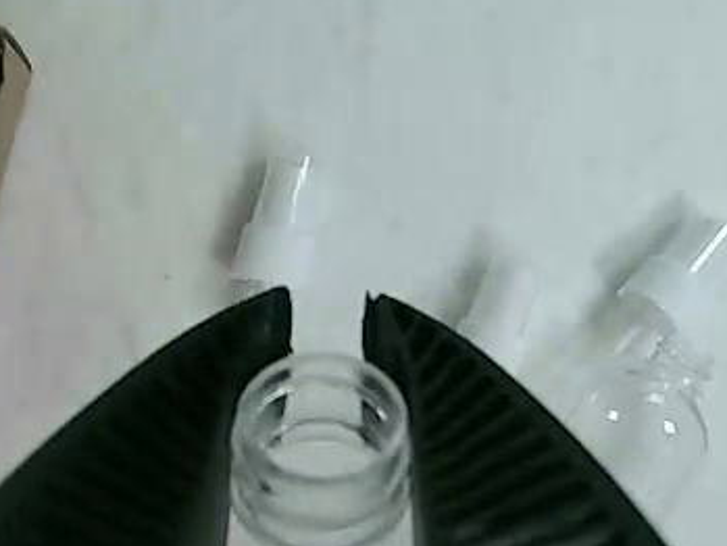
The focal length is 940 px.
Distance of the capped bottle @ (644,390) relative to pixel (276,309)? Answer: 23.0 cm
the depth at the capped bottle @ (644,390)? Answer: 33.1 cm
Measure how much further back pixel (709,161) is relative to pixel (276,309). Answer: 20.7 cm
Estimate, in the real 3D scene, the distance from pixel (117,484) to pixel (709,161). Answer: 29.1 cm
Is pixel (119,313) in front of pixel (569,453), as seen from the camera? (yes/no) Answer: no
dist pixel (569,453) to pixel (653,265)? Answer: 24.3 cm
